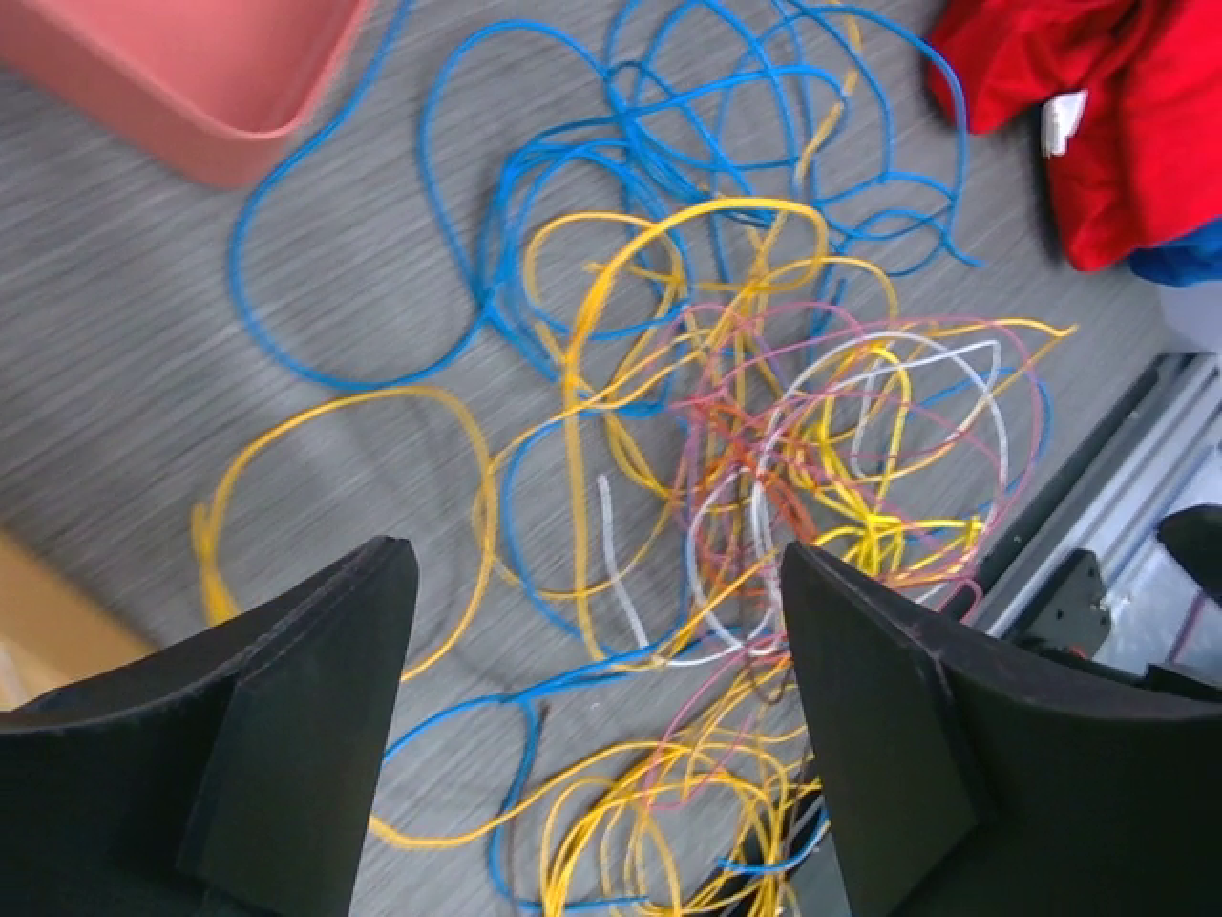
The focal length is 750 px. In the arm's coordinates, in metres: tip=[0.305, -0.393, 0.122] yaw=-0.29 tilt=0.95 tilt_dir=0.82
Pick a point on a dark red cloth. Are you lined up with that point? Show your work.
Dark red cloth: at (1138, 170)
Where the gripper would land if it went straight down: (425, 503)
Offset right in the picture: about 0.337 m
Offset up in the picture: about 0.147 m
Picture right, in the arm's axes = (cos(yaw), sin(yaw)) = (cos(-0.29), sin(-0.29)) = (0.958, -0.286)
Picture up, in the arm's axes = (-sin(yaw), cos(yaw)) = (0.286, 0.958)
Move = offset right * picture right + offset up * picture up = 0.337 * (0.958, -0.286) + 0.147 * (0.286, 0.958) = (0.365, 0.044) m
Goal = tip + move = (0.305, -0.393) + (0.365, 0.044) = (0.670, -0.349) m
Distance to move = sqrt(0.365^2 + 0.044^2) = 0.368 m
Lined up (within 0.02 m)? 0.368 >= 0.02, so no
